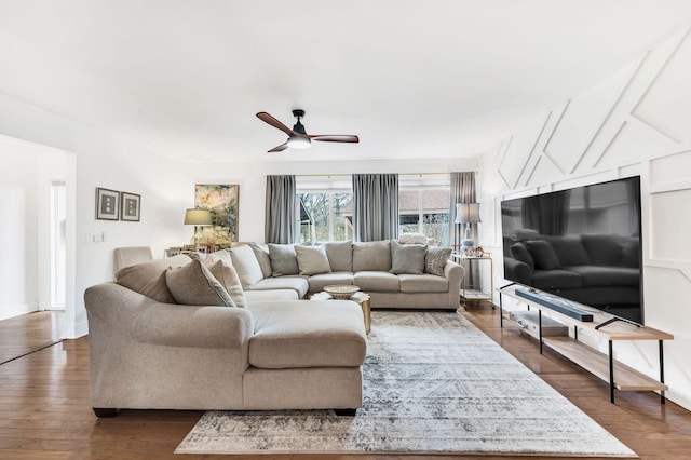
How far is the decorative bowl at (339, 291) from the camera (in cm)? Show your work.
Edges: (323, 290), (359, 290)
Physical span ≈ 37.5 cm
Apparent span = 359 - 323 = 36 px
Focal length ≈ 300 px
Depth = focal length × physical span / apparent span = 300 × 37.5 / 36 = 312.5 cm
